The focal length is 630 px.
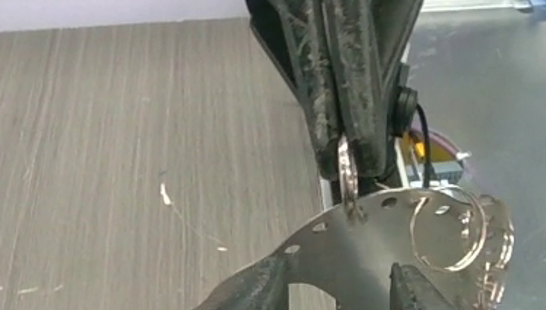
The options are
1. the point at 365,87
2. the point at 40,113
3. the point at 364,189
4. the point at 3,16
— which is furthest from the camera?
the point at 3,16

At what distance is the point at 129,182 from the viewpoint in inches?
25.60

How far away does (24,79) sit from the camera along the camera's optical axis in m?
0.770

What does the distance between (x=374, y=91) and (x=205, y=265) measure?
461mm

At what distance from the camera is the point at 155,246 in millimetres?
594

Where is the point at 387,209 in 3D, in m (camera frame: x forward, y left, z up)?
(0.151, -0.028, -0.013)

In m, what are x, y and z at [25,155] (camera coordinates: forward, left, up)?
(0.685, 0.253, -0.002)

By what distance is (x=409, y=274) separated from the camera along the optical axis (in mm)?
129

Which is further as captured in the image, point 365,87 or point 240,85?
point 240,85

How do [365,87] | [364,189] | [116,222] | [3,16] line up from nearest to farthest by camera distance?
[365,87]
[364,189]
[116,222]
[3,16]

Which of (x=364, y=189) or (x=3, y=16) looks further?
(x=3, y=16)

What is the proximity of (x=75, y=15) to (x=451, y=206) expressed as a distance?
76.7cm

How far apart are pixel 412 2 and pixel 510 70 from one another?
23.35 inches

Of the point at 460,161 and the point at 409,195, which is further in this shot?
the point at 460,161

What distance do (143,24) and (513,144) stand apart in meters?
0.479

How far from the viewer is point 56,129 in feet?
2.322

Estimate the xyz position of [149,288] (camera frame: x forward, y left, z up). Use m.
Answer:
(0.563, 0.107, -0.118)

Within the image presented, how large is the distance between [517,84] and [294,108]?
26.1 centimetres

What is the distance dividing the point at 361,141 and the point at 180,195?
1.677 feet

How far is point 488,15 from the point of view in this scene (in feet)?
2.635

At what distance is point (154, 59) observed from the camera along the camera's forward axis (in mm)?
782

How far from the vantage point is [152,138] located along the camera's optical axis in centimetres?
68.9

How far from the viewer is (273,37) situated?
18.8 cm
